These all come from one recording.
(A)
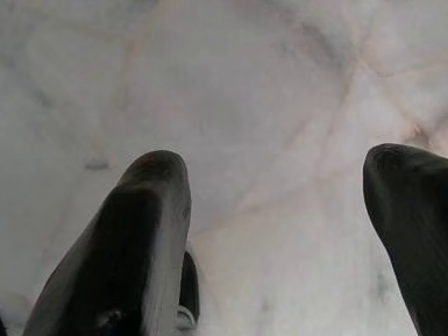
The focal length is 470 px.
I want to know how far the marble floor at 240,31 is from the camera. approximately 68.7 cm
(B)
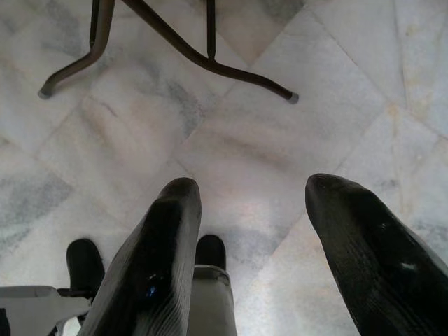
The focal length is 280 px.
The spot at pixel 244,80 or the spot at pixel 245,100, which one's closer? the spot at pixel 244,80
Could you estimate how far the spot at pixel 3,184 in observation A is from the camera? approximately 67.5 cm
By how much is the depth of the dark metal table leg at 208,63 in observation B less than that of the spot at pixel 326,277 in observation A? 10.3 cm
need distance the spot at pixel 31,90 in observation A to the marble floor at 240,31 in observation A approximately 32.0 cm
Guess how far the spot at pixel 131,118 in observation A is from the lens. approximately 67.8 cm
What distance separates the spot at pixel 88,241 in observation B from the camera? approximately 63.7 cm
